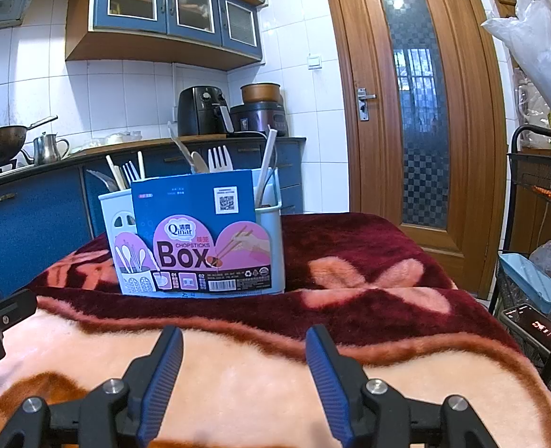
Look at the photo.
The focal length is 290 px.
Relative to the camera, is point <309, 45> nearer than point <245, 306>? -> No
Find out if point <198, 427> is farther than 20 cm from the camera -> No
How distant is point <367, 404> from point <198, 427>? -> Around 11 cm
I need to know which of point <298, 106> and point <138, 82> is farther from the camera. -> Point <298, 106>
which one closer to camera, point <367, 404> or point <250, 143>? -> Point <367, 404>
Straight-line distance, point <250, 143> to point <298, 106>? -> Around 53 cm
How far off is point <138, 82> from point <309, 45>? -> Around 97 cm
